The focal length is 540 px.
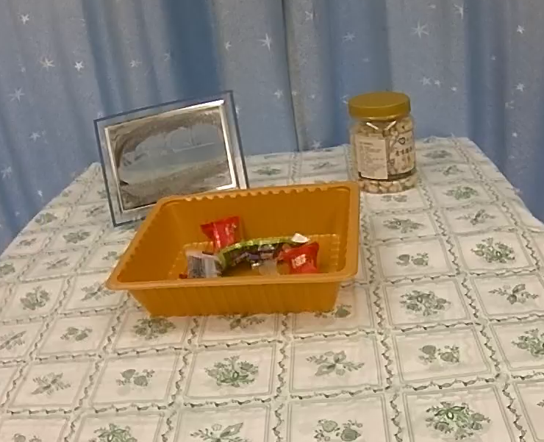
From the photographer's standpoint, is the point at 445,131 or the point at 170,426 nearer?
the point at 170,426

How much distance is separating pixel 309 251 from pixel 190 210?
19.2 cm

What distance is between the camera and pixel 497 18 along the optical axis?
993 millimetres

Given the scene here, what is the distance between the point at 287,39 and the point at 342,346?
668 mm

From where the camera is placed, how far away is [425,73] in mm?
1009

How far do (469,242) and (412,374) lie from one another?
0.25m

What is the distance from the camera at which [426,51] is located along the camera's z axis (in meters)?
0.99

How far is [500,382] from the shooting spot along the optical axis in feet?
1.44

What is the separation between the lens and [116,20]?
1002 mm

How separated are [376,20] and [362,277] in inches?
23.83

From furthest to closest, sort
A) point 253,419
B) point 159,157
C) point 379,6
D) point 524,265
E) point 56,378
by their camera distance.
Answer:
1. point 379,6
2. point 159,157
3. point 524,265
4. point 56,378
5. point 253,419

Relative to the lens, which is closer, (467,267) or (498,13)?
(467,267)

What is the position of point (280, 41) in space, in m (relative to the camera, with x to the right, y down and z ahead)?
(0.011, -0.338, 0.992)

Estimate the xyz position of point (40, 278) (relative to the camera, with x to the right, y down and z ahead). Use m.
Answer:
(-0.337, 0.069, 0.747)

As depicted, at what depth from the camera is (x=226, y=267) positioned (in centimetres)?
65.4

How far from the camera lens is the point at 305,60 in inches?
39.80

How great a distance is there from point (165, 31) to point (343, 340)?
2.471 feet

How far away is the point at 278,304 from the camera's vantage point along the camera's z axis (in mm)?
575

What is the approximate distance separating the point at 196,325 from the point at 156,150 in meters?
0.35

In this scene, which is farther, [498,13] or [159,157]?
[498,13]

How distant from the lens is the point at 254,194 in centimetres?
71.7

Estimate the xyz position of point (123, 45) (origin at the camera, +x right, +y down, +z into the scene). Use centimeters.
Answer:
(-28.9, -35.5, 102.4)

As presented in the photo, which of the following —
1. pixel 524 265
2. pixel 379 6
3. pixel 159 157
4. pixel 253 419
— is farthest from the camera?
pixel 379 6
